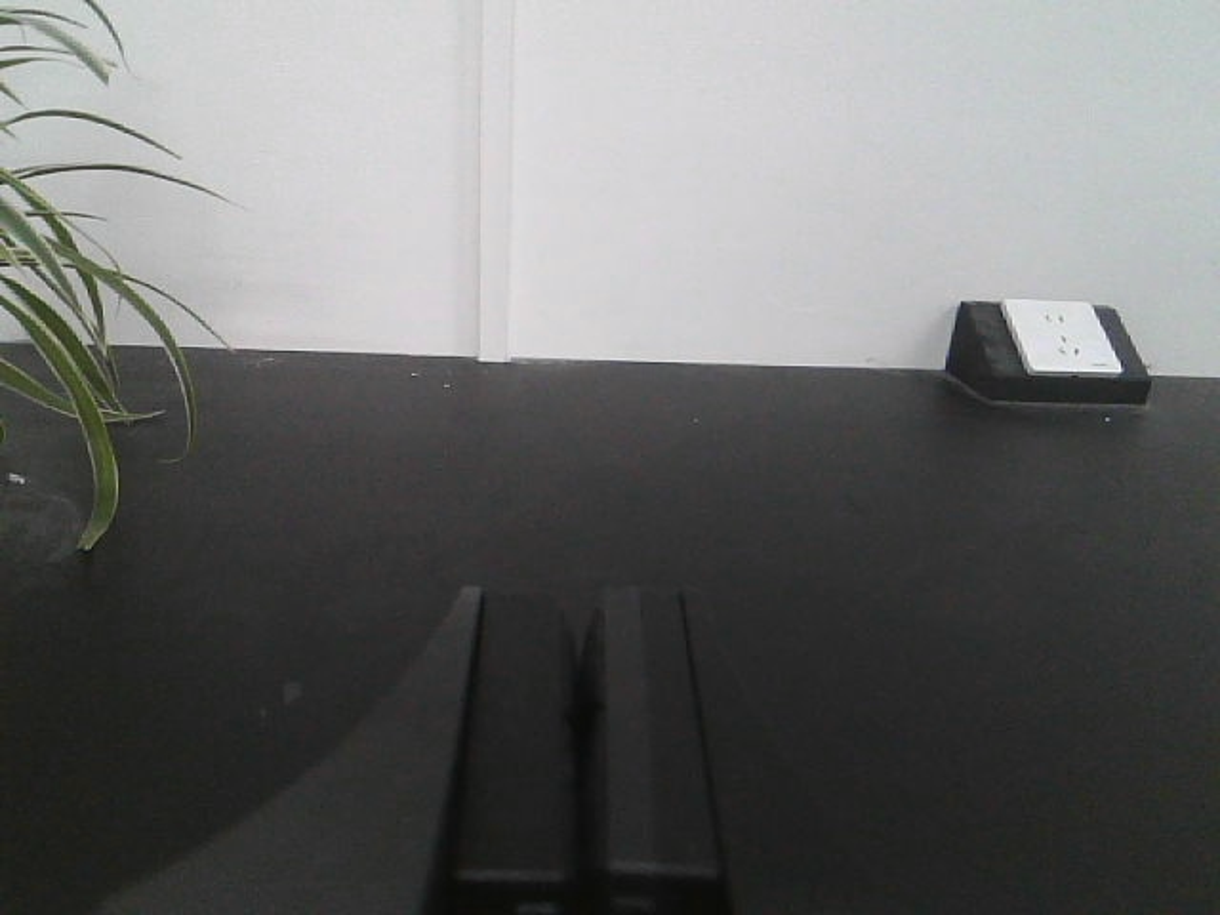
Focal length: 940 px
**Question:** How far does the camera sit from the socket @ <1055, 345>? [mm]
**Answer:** 835

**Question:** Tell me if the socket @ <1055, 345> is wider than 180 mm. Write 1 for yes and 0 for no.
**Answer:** 0

